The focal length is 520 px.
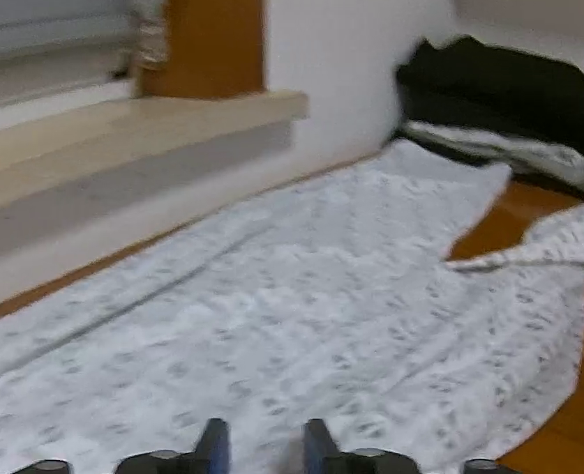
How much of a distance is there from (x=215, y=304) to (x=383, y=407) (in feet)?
0.466

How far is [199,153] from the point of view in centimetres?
50.9

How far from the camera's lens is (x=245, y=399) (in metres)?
0.265

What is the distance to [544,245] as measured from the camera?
458 mm

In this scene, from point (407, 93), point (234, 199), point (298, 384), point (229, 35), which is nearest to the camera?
point (298, 384)

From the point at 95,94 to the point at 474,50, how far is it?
607 millimetres

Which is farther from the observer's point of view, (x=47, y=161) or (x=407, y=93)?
(x=407, y=93)

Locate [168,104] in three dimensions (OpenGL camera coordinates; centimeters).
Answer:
(-11.6, 12.9, -48.1)

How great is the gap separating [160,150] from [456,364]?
28.0 cm

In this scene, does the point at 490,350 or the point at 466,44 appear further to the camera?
the point at 466,44

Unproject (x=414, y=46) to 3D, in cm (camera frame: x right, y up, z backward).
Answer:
(20.8, 32.7, -83.1)

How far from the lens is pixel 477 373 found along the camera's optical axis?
28.6cm

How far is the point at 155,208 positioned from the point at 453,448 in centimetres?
34.7

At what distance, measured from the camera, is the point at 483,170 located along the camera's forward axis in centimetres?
68.9

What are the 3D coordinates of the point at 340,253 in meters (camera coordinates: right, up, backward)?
(0.041, -0.014, -0.440)

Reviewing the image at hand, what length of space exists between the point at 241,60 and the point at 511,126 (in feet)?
1.383

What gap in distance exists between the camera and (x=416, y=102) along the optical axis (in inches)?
31.24

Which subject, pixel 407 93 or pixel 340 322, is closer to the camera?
pixel 340 322

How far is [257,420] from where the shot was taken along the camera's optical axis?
250 millimetres

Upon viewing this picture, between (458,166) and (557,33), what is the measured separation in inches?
17.31

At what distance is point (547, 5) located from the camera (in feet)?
2.799

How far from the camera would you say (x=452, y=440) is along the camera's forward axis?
0.238 meters

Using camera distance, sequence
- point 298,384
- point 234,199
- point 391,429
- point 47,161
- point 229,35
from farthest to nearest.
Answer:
point 234,199 → point 229,35 → point 47,161 → point 298,384 → point 391,429
